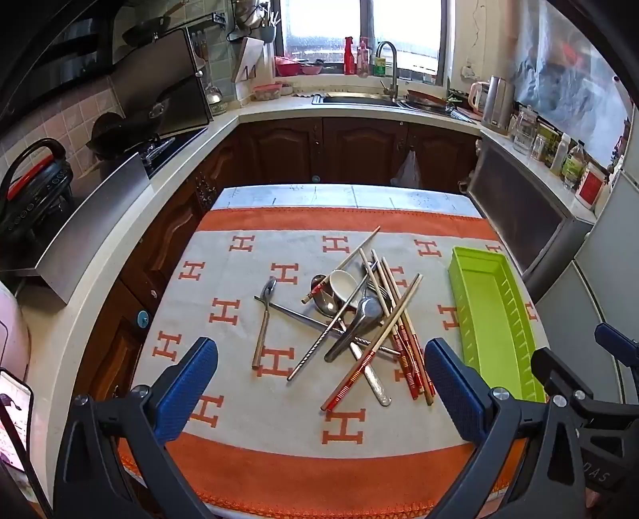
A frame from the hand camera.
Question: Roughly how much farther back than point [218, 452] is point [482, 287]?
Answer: Depth-wise, point [482, 287] exceeds point [218, 452] by 0.167m.

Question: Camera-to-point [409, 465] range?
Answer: Point [409, 465] is at a depth of 0.211m.

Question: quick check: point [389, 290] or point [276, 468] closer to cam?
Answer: Comparing point [389, 290] and point [276, 468], the smaller distance from the camera belongs to point [276, 468].

